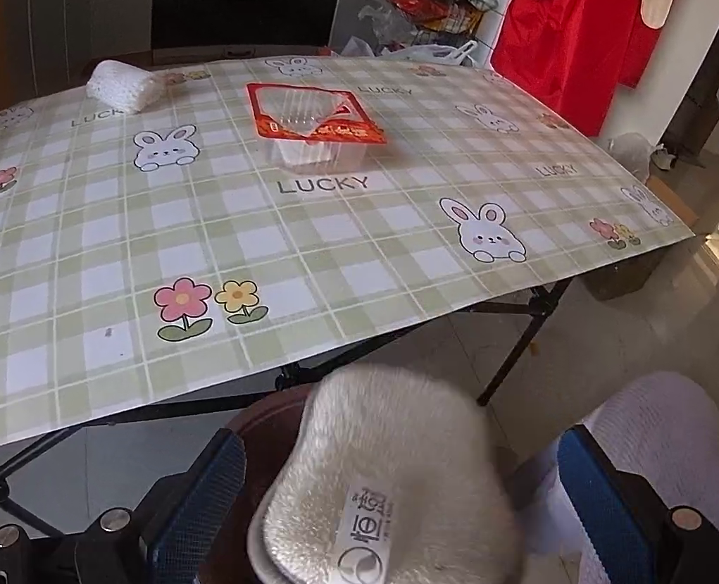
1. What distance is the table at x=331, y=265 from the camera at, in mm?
The camera is 337 mm from the table at x=331, y=265.
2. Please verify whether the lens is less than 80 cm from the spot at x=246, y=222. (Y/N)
Y.
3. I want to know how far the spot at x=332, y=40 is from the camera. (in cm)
Roughly 195.9 cm.
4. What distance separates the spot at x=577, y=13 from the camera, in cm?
72.3 cm, roughly.
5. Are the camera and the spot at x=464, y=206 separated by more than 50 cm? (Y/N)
N.
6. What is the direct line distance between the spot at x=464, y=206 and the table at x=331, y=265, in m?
roughly 0.172 m
